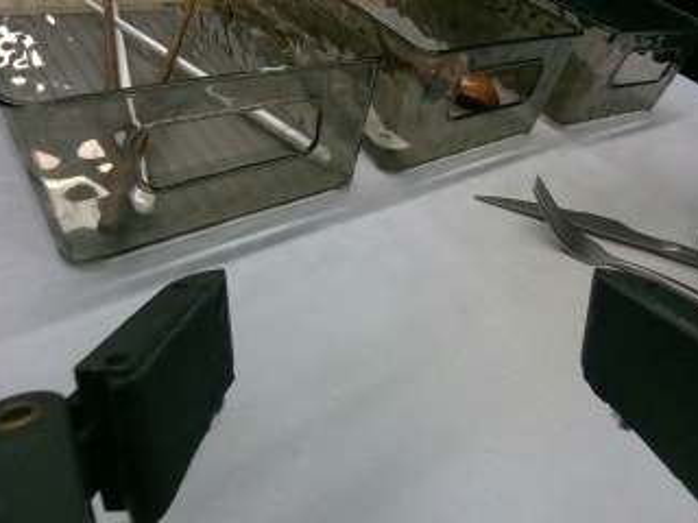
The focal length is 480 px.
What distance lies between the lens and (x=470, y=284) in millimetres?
236

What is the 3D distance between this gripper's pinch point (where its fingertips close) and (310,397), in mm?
86

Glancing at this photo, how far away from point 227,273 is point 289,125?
4.40 inches

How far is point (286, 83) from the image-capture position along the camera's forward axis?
197mm

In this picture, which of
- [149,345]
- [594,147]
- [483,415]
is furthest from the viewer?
[594,147]

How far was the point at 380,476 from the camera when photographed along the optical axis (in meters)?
0.165

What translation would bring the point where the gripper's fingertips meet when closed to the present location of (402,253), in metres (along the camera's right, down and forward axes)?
(0.013, -0.011, 0.130)

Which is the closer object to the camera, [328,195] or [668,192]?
[328,195]

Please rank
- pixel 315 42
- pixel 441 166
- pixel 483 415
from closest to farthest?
pixel 483 415 → pixel 315 42 → pixel 441 166

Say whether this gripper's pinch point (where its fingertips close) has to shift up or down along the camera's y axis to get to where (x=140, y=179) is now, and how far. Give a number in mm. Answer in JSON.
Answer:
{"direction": "up", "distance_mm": 40}

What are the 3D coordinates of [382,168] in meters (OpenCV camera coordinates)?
(0.021, -0.057, 0.291)

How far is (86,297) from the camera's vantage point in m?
0.194

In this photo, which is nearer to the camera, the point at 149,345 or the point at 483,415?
the point at 149,345

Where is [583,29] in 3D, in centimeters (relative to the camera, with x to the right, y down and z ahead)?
(16.6, -16.5, 32.6)

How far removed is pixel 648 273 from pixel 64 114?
11.47 inches

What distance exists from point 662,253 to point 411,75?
0.188 meters

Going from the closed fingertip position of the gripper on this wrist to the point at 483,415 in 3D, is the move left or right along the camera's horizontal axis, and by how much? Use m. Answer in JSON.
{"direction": "right", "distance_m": 0.039}

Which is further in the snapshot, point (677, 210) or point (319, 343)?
point (677, 210)

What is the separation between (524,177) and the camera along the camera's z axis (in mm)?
313

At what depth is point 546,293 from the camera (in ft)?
0.793

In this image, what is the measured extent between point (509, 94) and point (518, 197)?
8.4cm

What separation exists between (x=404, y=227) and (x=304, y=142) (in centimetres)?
7.6

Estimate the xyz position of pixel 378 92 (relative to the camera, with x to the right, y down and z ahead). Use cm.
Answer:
(1.7, -9.6, 26.7)

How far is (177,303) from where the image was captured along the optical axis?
8.2cm

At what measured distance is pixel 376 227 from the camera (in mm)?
253

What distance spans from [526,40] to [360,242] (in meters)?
0.157

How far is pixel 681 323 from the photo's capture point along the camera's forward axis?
0.070 meters
